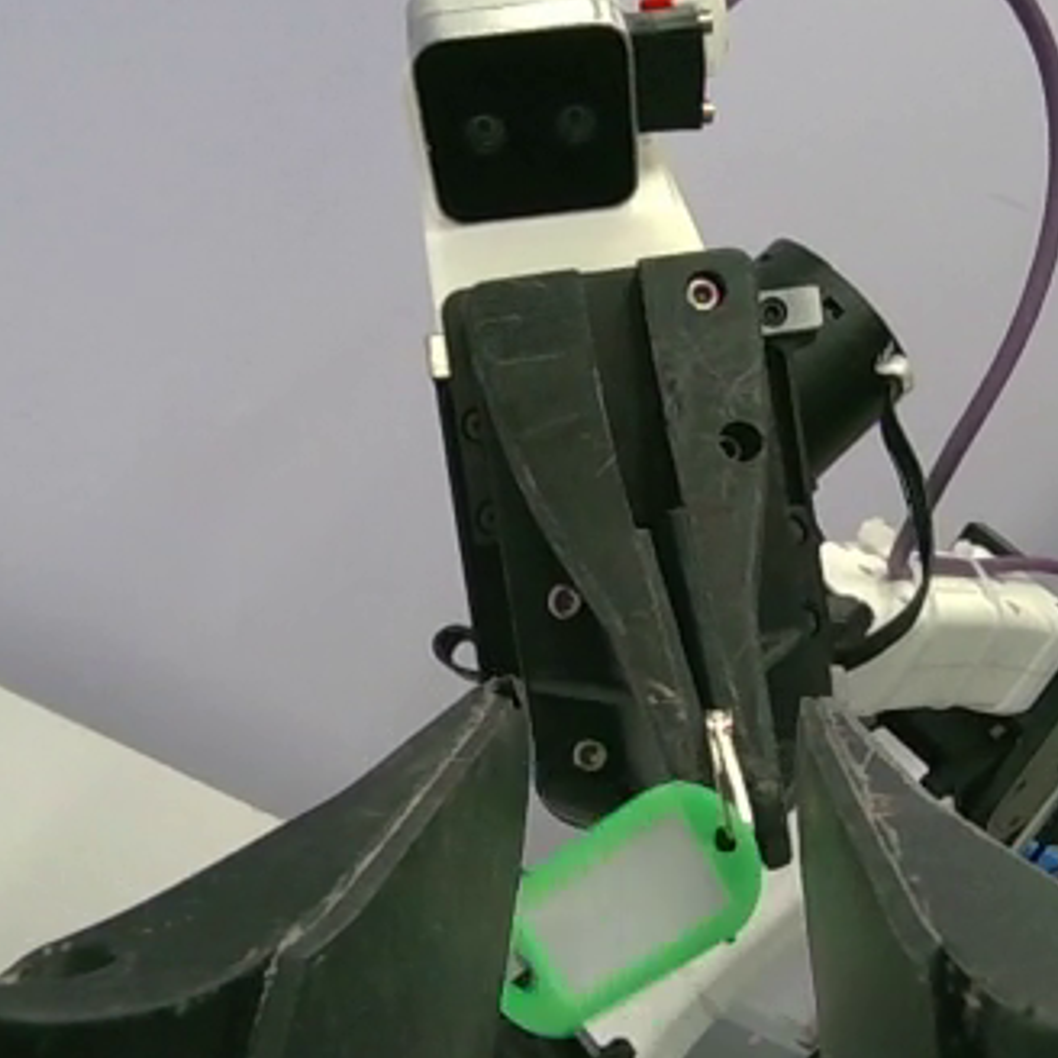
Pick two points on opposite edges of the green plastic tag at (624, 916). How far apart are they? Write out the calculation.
Real span ≈ 2.2 cm
Edge pixels: (576, 836), (661, 977)
Apparent span = √((661 − 576)² + (977 − 836)²) = 165 px
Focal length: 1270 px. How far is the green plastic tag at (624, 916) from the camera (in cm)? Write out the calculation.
Depth = focal length × real span ÷ apparent span = 1270 × 2.2 ÷ 165 = 16.9 cm
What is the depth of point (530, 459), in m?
0.223
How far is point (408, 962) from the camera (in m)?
0.092
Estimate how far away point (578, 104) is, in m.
0.244
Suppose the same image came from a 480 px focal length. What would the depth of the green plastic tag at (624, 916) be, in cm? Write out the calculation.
Depth = focal length × real span ÷ apparent span = 480 × 2.2 ÷ 165 = 6.4 cm
